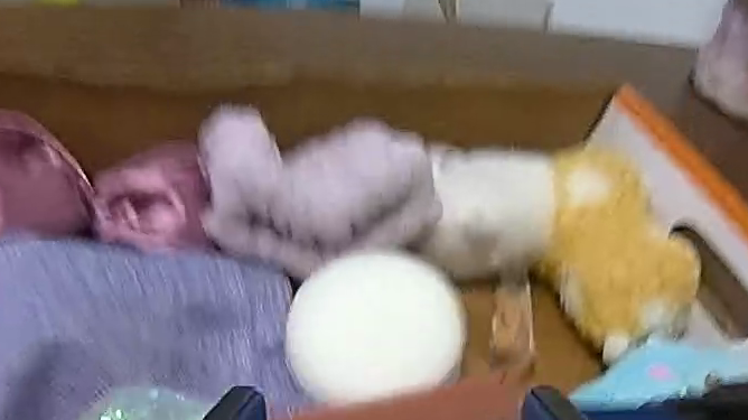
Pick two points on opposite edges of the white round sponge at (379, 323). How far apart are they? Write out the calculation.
Actual size ≈ 6.5 cm
Edges: (285, 344), (461, 305)
Size in the image = √((461 − 285)² + (344 − 305)²) = 180 px
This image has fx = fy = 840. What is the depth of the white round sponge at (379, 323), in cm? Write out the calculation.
Depth = focal length × actual size / size in the image = 840 × 6.5 / 180 = 30.3 cm
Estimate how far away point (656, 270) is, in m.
0.335
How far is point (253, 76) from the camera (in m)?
0.339
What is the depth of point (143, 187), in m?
0.302
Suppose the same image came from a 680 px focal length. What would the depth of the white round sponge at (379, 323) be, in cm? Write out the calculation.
Depth = focal length × actual size / size in the image = 680 × 6.5 / 180 = 24.6 cm
